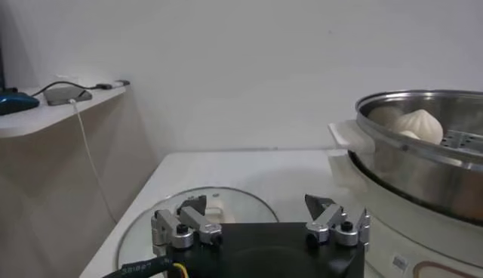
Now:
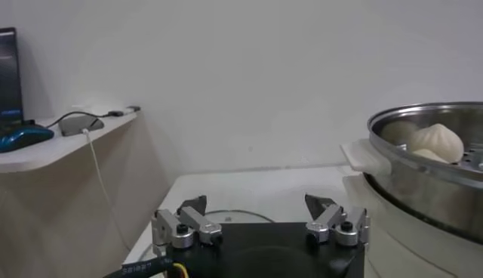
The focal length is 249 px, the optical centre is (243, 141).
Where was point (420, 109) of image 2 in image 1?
[406, 95]
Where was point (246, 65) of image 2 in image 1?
[239, 43]
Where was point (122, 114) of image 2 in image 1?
[111, 87]
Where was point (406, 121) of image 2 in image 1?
[392, 106]
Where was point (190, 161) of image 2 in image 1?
[179, 138]
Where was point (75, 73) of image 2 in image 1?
[60, 42]
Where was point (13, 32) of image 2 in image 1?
out of view
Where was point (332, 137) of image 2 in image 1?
[321, 121]
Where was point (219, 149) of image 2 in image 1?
[209, 128]
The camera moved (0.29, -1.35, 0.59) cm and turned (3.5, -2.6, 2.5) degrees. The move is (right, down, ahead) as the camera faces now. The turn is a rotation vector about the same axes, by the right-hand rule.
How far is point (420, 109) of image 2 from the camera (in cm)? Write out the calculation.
Match in image 1: (406, 95)
Lens distortion: small
Without the rotation = (406, 95) rotated by (-3.5, 2.6, -2.5) degrees = (419, 102)
Shift in y = 102 − 109 = -7 px, too small to triangulate
Depth by eye ≈ 43.2 cm
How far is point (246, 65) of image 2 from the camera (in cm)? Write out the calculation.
Match in image 1: (239, 43)
Lens distortion: small
Without the rotation = (239, 43) rotated by (-3.5, 2.6, -2.5) degrees = (246, 60)
Shift in y = 60 − 65 = -5 px, too small to triangulate
Depth by eye ≈ 64.7 cm
